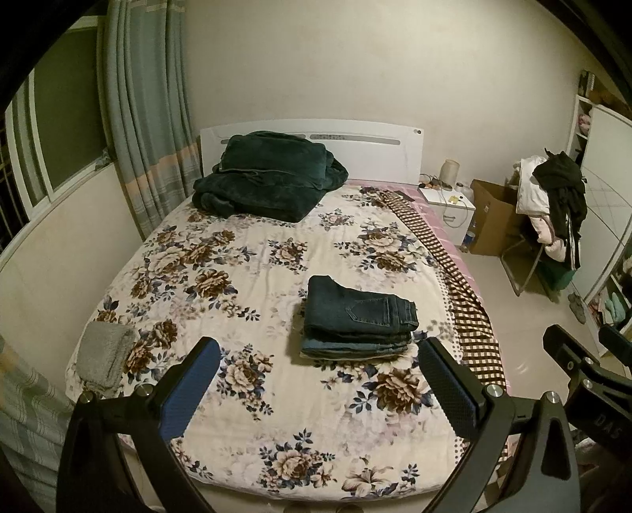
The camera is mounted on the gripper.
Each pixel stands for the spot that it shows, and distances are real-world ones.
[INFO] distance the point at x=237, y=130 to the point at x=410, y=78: 1.401 m.
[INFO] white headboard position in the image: x=371, y=153
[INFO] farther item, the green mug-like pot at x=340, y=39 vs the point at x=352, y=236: Not in this picture.
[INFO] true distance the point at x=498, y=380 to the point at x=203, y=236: 1.453 m.
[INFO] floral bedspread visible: Yes.
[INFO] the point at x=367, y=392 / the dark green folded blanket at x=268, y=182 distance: 1.160 m.
